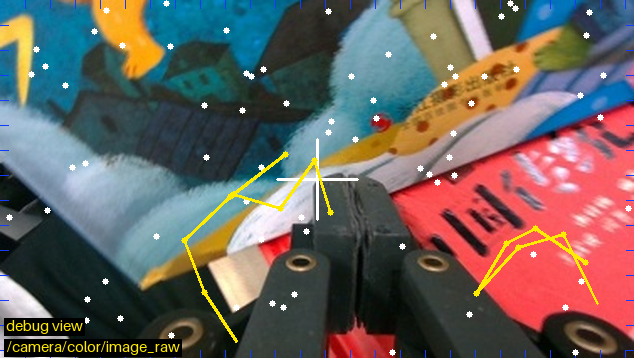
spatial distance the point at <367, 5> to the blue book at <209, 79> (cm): 5.3
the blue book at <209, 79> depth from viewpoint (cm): 11.2
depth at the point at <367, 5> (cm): 11.1
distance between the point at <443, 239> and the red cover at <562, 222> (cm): 4.3
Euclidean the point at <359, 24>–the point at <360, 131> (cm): 3.6
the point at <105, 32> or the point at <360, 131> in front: point at <105, 32>
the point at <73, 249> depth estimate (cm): 27.6
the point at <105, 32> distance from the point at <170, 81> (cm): 2.2
